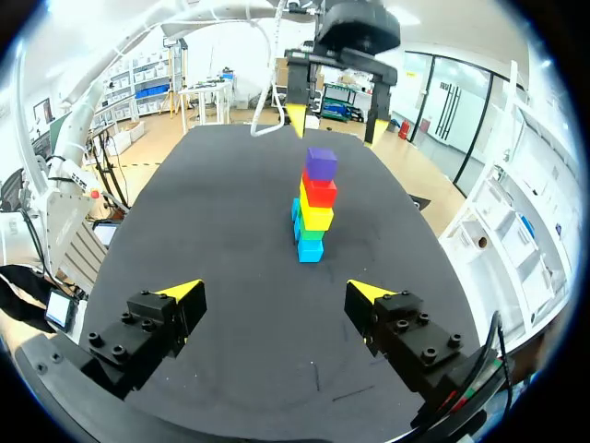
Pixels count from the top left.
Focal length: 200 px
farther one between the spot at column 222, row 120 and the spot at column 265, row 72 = spot at column 265, row 72
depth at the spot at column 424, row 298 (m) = 0.24
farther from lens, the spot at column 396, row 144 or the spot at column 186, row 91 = spot at column 396, row 144
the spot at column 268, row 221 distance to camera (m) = 0.34
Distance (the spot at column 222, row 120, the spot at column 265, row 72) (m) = 1.71
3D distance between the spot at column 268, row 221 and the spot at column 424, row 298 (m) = 0.31
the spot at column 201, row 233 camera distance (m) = 0.30
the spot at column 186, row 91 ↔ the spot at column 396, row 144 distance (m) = 3.66
